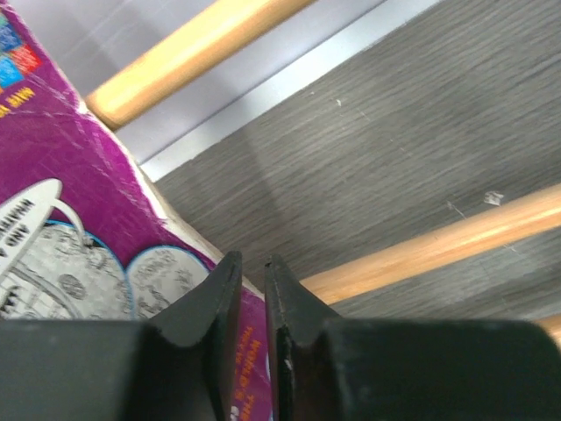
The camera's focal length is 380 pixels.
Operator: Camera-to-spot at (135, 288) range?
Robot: approximately 0.114 meters
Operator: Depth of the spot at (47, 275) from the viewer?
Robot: approximately 0.094 meters
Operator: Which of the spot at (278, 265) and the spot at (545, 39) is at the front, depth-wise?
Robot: the spot at (278, 265)
